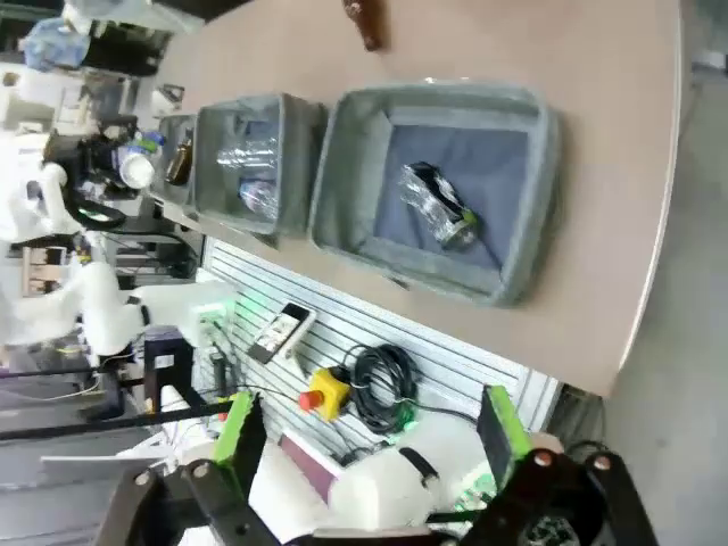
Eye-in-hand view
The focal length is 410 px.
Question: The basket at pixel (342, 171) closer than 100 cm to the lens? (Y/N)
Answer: Y

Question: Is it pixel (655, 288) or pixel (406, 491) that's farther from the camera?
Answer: pixel (655, 288)

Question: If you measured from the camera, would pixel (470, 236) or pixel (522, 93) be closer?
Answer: pixel (522, 93)

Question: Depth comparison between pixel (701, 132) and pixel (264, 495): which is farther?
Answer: pixel (701, 132)

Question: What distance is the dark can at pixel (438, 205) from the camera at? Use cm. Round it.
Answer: 46 cm

